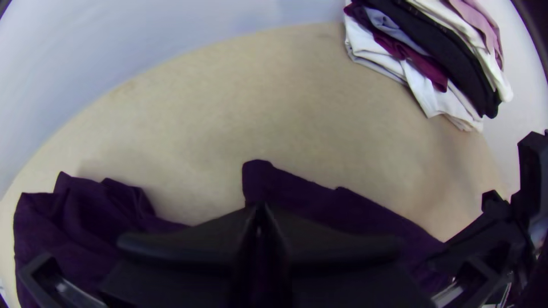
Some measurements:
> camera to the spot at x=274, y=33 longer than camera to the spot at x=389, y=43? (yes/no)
yes
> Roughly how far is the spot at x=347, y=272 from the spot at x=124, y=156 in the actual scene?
20.2cm
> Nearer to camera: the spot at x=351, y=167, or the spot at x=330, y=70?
the spot at x=351, y=167
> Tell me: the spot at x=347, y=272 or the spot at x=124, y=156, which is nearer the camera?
the spot at x=347, y=272
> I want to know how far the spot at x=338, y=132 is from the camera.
18.8cm
